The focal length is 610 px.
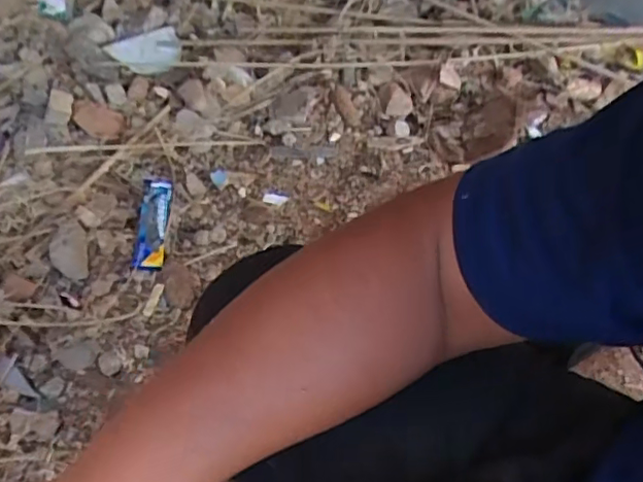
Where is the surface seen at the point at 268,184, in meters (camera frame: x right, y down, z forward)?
(-0.094, -0.100, 1.091)

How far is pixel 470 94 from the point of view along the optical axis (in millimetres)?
1241

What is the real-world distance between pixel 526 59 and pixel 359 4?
1.408 ft

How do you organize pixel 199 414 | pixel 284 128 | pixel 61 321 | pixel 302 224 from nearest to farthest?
pixel 199 414 < pixel 61 321 < pixel 302 224 < pixel 284 128

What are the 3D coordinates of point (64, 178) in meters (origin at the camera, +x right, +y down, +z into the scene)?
(-0.447, -0.108, 1.068)

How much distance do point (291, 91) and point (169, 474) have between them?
3.413 feet

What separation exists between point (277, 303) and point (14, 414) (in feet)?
2.04

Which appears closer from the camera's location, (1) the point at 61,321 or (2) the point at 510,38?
(1) the point at 61,321

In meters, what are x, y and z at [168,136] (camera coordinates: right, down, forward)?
(-0.286, -0.195, 1.145)

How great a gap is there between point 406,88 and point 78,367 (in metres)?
0.81

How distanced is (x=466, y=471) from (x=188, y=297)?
64.9 cm

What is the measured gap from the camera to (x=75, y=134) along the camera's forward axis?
111.7cm

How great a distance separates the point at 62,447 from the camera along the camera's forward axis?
78.1 centimetres

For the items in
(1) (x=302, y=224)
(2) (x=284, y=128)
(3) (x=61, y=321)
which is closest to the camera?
(3) (x=61, y=321)

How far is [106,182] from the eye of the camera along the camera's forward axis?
1.07m

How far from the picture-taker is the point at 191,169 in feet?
3.70

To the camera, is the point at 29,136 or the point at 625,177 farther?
the point at 29,136

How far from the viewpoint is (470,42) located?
4.230 ft

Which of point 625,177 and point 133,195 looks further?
point 133,195

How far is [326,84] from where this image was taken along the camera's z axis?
1249 millimetres

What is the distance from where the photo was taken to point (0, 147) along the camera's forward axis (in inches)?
43.14

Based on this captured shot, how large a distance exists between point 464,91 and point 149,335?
2.562ft

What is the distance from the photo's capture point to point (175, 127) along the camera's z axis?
1182 millimetres
